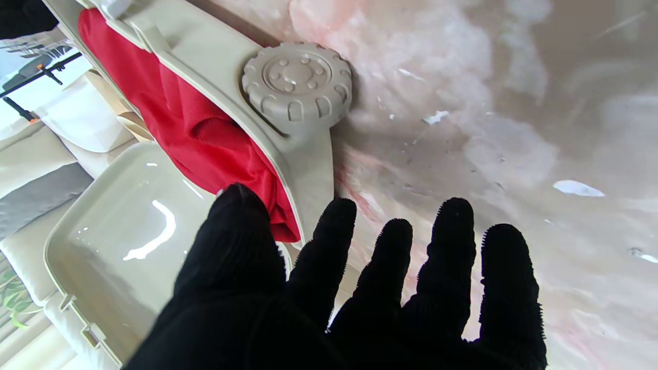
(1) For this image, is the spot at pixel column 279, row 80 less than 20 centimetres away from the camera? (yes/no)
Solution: Yes
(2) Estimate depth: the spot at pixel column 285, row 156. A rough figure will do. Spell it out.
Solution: Fifteen centimetres
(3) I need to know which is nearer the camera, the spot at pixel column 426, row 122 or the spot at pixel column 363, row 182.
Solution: The spot at pixel column 426, row 122
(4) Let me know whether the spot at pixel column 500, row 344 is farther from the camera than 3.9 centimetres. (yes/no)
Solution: Yes
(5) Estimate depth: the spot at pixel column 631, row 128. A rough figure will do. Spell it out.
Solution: Ten centimetres
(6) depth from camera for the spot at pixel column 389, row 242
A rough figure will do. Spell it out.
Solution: Thirteen centimetres
